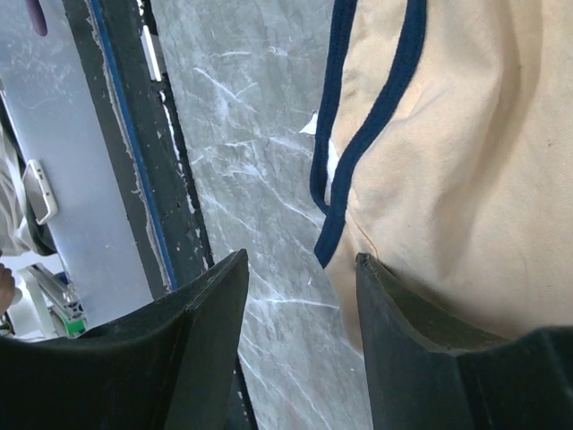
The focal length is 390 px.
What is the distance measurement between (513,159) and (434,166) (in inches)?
0.82

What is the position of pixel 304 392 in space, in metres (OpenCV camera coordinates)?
(0.011, 0.101, 0.220)

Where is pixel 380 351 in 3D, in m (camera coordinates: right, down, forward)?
(0.022, 0.033, 0.091)

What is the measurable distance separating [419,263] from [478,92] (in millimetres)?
56

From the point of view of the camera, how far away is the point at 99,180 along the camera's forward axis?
0.37 metres

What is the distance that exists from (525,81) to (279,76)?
0.09m

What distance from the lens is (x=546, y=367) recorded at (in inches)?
1.22

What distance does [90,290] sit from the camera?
57.1 cm

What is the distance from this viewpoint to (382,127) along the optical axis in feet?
0.41

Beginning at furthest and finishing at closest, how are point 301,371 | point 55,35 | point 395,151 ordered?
point 55,35 → point 301,371 → point 395,151

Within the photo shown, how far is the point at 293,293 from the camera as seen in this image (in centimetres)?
19.8

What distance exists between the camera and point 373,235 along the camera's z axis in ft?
0.45

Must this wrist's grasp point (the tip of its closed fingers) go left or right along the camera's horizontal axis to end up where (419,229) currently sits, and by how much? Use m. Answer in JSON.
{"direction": "right", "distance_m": 0.036}

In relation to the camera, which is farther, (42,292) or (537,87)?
(42,292)

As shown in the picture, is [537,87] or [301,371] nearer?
[537,87]

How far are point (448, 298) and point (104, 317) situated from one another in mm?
547

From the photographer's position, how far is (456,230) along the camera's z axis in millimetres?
115

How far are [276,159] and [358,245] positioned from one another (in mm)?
58

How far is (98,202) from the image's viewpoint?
1.310 feet

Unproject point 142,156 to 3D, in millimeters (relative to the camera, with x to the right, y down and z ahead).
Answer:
(-103, -42, 289)

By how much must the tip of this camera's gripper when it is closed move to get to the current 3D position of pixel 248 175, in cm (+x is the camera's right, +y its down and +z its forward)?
(-2.4, -3.8, 4.7)

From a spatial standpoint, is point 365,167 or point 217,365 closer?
point 217,365

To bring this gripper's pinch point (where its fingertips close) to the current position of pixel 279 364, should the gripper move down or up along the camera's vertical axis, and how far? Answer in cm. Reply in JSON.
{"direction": "down", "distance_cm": 7.0}

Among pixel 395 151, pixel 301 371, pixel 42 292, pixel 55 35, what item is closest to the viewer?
pixel 395 151

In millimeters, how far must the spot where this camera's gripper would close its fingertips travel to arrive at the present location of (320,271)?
30

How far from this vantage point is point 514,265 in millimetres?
107

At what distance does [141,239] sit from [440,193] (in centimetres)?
27.9
